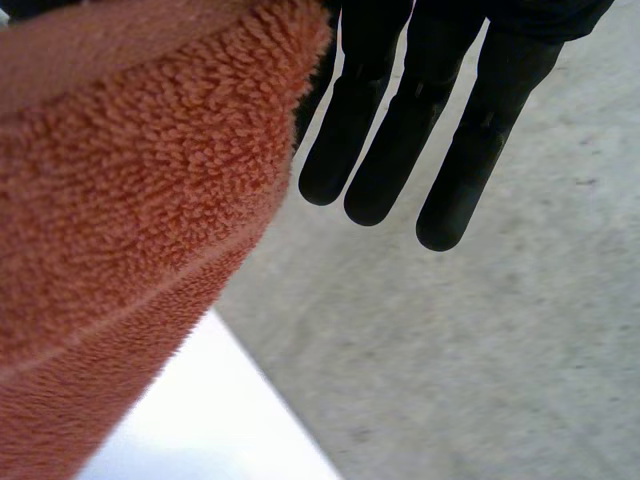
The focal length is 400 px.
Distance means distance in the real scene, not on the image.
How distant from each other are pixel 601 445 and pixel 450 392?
18.7 cm

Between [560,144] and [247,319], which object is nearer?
[560,144]

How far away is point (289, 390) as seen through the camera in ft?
2.20

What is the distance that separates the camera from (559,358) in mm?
527

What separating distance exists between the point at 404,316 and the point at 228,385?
0.961ft

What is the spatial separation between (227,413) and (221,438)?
0.05m

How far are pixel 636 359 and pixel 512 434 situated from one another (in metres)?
0.18

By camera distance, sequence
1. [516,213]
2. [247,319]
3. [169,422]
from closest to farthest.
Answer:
[169,422] < [516,213] < [247,319]

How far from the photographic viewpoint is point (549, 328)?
538 mm

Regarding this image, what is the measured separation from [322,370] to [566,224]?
16.97 inches

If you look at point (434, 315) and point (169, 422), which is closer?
point (169, 422)

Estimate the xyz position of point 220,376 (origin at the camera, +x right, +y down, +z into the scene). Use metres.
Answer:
(-0.149, 0.217, 0.610)

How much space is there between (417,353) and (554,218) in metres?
0.28

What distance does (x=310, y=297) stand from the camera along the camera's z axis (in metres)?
0.69

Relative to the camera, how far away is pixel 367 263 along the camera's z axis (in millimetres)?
656

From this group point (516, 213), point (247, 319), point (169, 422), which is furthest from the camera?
point (247, 319)

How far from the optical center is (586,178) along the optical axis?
1.810ft

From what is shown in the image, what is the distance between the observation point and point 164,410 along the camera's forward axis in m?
0.48

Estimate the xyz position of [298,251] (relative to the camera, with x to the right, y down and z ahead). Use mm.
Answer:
(-32, 26, 707)

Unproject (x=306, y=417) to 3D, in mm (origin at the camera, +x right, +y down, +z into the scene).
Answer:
(-17, 301, 653)

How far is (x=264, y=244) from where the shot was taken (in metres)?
0.73

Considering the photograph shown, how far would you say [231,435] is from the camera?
1.720 feet
